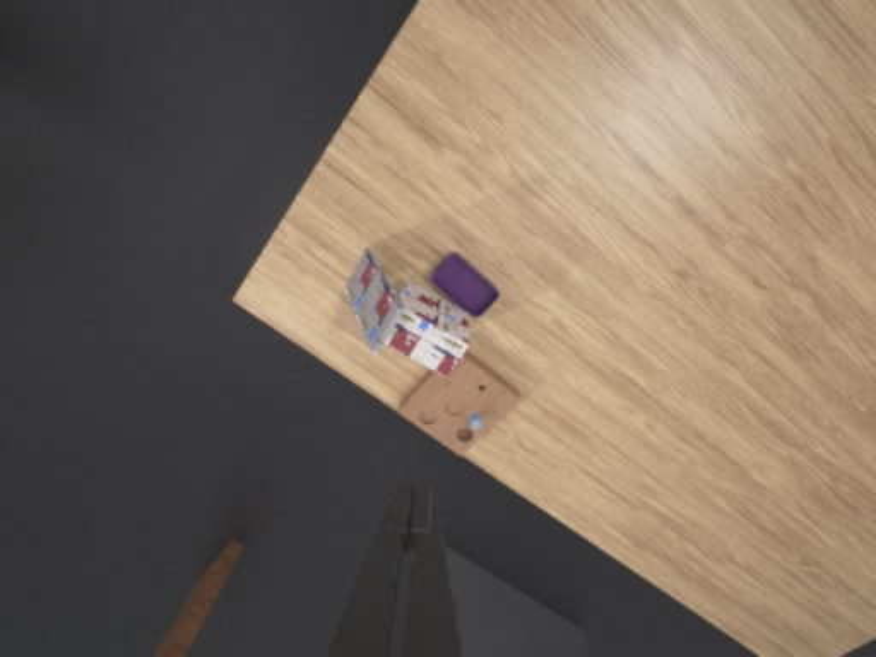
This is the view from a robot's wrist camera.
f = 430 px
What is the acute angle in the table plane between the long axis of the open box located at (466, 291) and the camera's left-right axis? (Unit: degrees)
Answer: 41°
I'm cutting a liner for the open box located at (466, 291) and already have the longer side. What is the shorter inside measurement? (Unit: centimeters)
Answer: 4.4 cm
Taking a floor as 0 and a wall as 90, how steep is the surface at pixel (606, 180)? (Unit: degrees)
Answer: 0°
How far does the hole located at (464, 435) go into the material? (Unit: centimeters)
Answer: 1.4 cm
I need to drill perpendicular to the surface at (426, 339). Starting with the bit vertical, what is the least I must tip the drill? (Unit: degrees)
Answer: 0°
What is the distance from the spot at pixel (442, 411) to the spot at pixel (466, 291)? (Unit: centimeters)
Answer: 17.5 cm
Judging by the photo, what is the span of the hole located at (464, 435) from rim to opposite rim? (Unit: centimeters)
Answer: 2.5 cm
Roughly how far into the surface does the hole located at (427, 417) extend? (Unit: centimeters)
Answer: 0.6 cm
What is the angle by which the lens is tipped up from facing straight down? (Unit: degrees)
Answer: 23°
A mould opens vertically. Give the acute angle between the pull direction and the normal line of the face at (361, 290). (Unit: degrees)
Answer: 61°
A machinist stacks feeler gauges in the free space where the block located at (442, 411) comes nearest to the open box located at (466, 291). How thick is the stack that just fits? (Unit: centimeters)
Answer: 4.9 cm
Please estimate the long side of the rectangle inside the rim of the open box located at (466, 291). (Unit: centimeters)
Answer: 8.0 cm
